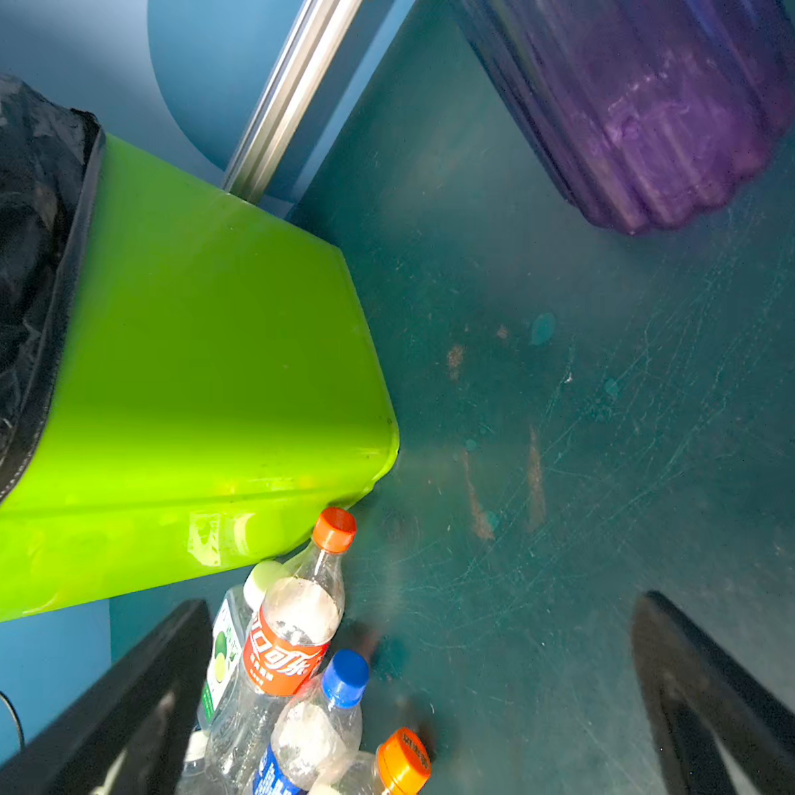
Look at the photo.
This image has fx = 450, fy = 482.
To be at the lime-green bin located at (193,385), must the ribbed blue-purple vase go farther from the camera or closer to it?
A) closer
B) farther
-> B
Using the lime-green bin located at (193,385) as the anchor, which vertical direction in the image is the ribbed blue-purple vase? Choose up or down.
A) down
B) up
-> B
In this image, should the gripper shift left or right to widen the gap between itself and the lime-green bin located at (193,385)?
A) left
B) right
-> B
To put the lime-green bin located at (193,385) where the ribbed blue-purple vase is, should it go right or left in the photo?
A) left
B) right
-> B
